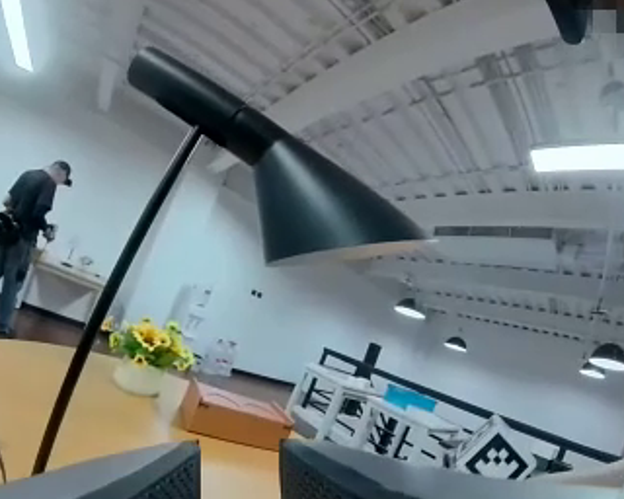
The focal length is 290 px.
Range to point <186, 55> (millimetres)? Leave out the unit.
2369

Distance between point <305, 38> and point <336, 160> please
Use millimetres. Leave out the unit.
1536

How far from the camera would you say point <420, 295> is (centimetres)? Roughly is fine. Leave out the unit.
532

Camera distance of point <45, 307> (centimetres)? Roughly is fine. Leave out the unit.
257

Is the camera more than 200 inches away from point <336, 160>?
Nope

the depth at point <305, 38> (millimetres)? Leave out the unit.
2006

